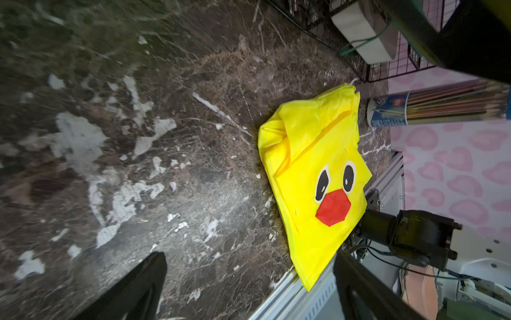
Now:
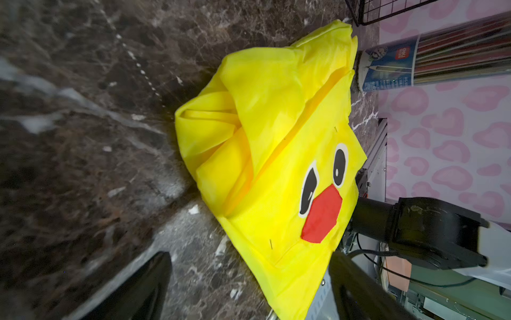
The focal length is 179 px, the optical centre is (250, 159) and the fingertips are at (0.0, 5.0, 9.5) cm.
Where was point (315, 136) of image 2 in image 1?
[326, 149]
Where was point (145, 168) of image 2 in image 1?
[243, 150]
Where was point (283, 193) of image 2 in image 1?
[305, 179]
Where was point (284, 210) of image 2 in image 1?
[305, 191]
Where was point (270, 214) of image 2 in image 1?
[296, 188]
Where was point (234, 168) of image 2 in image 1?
[282, 156]
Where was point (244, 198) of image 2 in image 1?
[284, 172]
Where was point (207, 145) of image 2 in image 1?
[269, 143]
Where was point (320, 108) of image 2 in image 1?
[329, 133]
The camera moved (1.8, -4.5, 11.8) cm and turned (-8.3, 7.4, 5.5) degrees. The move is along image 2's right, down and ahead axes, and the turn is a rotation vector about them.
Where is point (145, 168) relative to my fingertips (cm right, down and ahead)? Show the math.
Match in image 1: (243, 150)
Lens distortion: small
Corrected for the turn = (243, 150) rotated by (8.3, -7.4, -5.5) degrees = (217, 125)
Disparity in x = 217 - 145 = 72 px
Pixels from centre = 217 - 250 = -33 px
Depth = (focal length * move right - pixels from centre * move ahead) / disparity = (179 * 1.8 - (-33) * 11.8) / 72 = (322.2 - (-389.4)) / 72 = 711.6 / 72 = 9.9 cm
Right of the camera = (x - centre x) * depth / focal length = (145 - 250) * 9.9 / 179 = -5.8 cm
Down from the camera = (y - centre y) * depth / focal length = (168 - 159) * 9.9 / 179 = 0.5 cm
From the fingertips = (right, down, depth) - fingertips = (-5.8, 0.5, 9.9) - (0.0, 5.0, 9.5) = (-5.8, -4.5, 0.4) cm
Between the fingers? no
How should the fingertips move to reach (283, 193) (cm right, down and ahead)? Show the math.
Match in image 1: (305, 179)
Lens distortion: small
Corrected for the turn = (305, 179) rotated by (8.3, -7.4, -5.5) degrees = (281, 149)
Disparity in y = 149 - 193 = -44 px
Pixels from centre = 149 - 159 = -10 px
Depth = (focal length * move down - pixels from centre * move ahead) / disparity = (179 * (-4.5) - (-10) * 11.8) / (-44) = (-805.5 - (-118)) / (-44) = -687.5 / (-44) = 15.6 cm
Right of the camera: about 2.9 cm
Down from the camera: about 2.8 cm
From the fingertips = (right, down, depth) - fingertips = (2.9, 2.8, 15.6) - (0.0, 5.0, 9.5) = (2.9, -2.2, 6.1) cm
Between the fingers? no
